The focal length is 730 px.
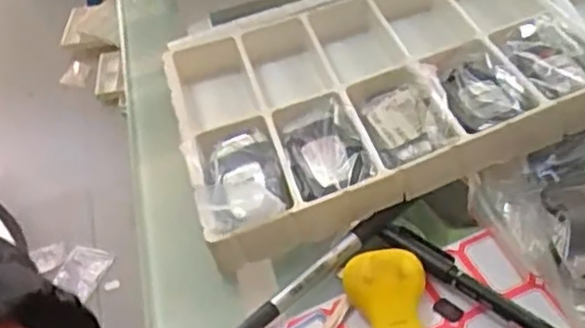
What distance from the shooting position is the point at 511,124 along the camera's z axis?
372mm

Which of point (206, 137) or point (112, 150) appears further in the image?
point (112, 150)

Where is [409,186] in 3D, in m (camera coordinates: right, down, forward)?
(0.061, 0.012, 0.378)

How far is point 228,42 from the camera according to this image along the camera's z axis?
0.495 m

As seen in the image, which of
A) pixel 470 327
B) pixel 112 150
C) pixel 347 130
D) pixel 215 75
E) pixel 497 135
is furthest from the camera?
pixel 112 150

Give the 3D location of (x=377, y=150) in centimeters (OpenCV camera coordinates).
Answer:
(4.6, -0.8, 39.5)

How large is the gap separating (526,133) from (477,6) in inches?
6.92

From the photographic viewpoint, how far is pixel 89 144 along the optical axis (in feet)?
6.358

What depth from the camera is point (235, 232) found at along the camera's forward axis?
0.372 m

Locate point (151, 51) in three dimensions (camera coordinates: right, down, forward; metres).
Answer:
(-0.112, -0.090, 0.599)

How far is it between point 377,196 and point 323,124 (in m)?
0.065

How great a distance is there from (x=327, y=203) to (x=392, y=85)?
100 millimetres

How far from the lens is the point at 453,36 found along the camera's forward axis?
0.451m

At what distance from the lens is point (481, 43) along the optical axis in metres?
0.434

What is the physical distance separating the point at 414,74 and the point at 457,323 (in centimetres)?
15.6

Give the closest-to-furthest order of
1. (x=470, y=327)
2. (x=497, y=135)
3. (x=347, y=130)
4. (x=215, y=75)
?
(x=470, y=327) < (x=497, y=135) < (x=347, y=130) < (x=215, y=75)

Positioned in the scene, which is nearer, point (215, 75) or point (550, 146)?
point (550, 146)

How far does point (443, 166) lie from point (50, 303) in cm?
21.5

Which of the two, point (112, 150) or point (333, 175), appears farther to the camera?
point (112, 150)

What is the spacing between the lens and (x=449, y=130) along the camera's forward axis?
37.6 cm

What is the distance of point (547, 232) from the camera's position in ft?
1.123

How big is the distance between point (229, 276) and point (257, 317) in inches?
1.36

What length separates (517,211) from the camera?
0.363 meters
